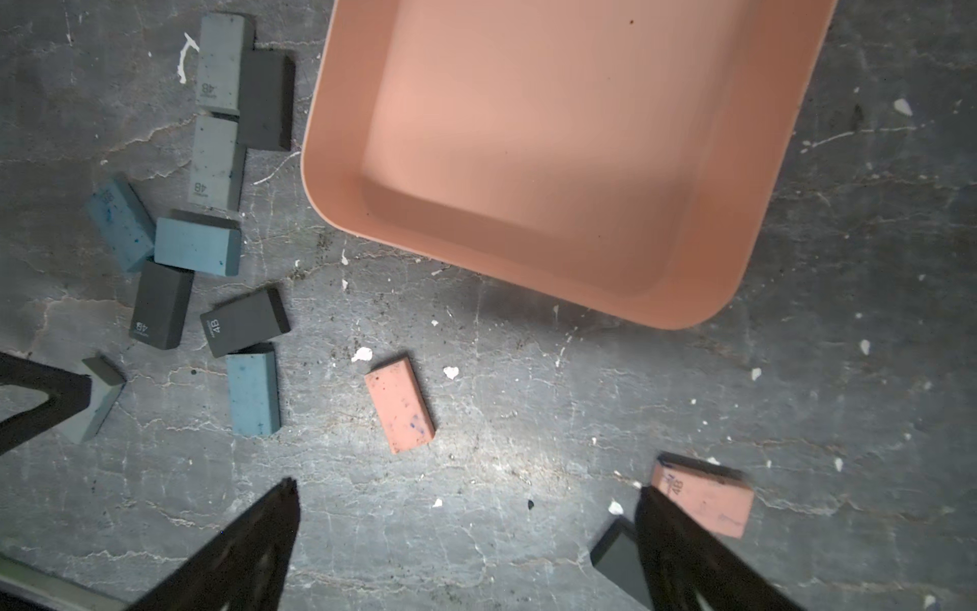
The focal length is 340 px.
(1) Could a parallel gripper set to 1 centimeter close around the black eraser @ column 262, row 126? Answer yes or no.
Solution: No
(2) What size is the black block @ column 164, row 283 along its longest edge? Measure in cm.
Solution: About 4 centimeters
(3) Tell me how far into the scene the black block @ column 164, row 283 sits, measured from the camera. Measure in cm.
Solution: About 19 centimeters
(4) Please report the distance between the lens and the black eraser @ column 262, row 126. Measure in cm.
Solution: About 18 centimeters
